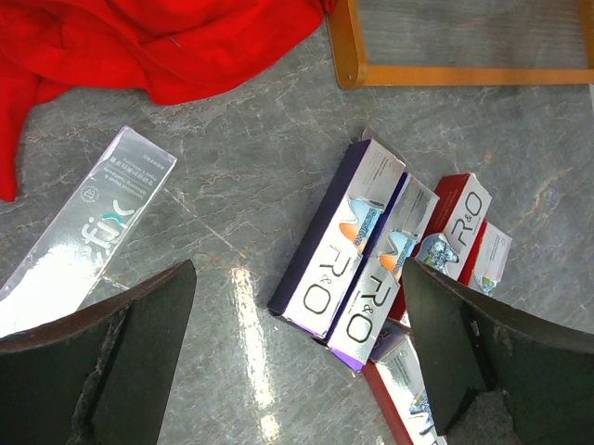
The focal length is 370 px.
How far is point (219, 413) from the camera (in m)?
0.317
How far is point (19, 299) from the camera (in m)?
0.231
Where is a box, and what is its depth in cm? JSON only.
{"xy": [306, 300], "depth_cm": 31.3}
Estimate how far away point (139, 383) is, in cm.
9.9
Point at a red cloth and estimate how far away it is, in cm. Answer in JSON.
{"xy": [180, 50], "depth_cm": 29.7}
